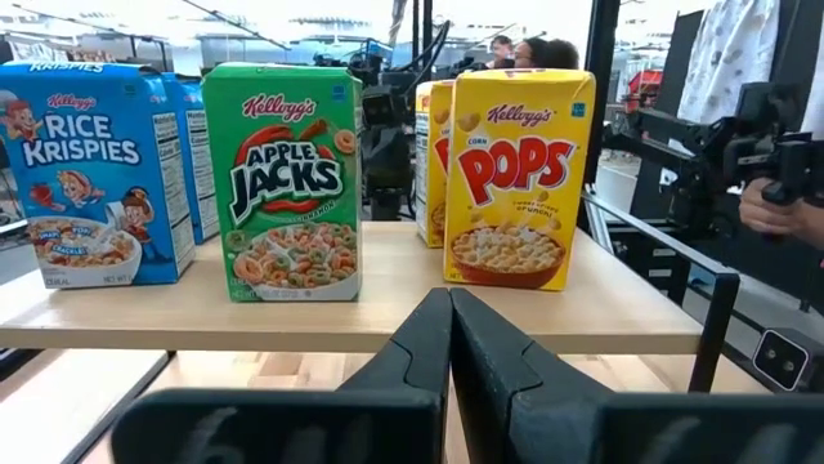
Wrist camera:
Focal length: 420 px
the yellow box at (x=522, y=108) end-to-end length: 0.126 metres
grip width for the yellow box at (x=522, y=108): 0.074 metres
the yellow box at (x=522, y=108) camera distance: 0.224 metres
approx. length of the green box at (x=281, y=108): 0.125 metres
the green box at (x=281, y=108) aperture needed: 0.074 metres
